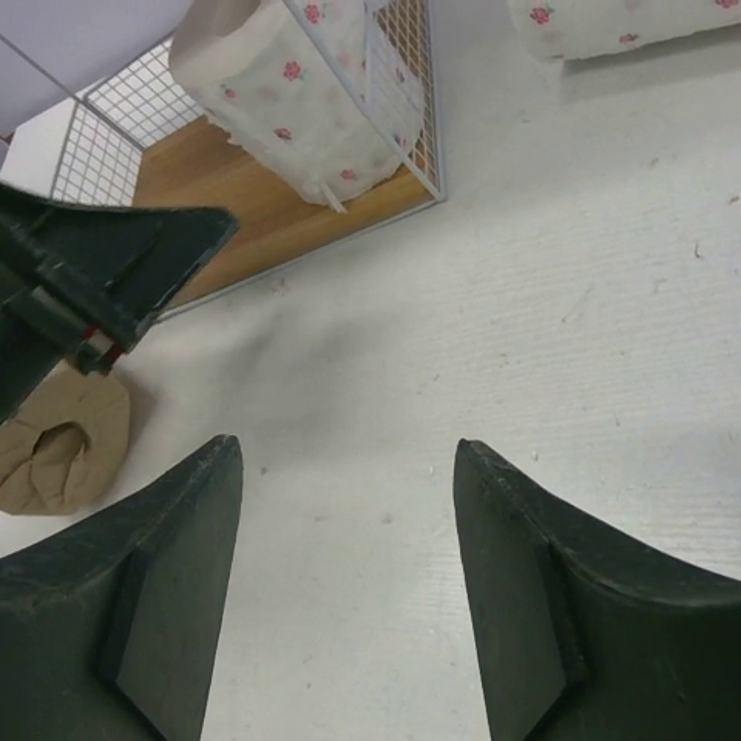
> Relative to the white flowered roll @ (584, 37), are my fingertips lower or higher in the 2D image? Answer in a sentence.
The fingertips are lower in the 2D image.
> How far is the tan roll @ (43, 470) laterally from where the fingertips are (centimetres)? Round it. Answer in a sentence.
Laterally, the tan roll @ (43, 470) lies away from the gripper tips by 20 cm to the left.
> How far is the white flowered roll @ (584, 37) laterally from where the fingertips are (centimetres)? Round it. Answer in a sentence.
Laterally, the white flowered roll @ (584, 37) lies away from the gripper tips by 12 cm to the right.
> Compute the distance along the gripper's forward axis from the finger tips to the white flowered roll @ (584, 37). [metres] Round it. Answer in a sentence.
The along-axis distance from the fingertips to the white flowered roll @ (584, 37) works out to 0.26 m.
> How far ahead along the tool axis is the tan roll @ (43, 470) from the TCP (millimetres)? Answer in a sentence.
The tan roll @ (43, 470) lies ahead of the gripper tips, along the gripper axis, by 148 mm.
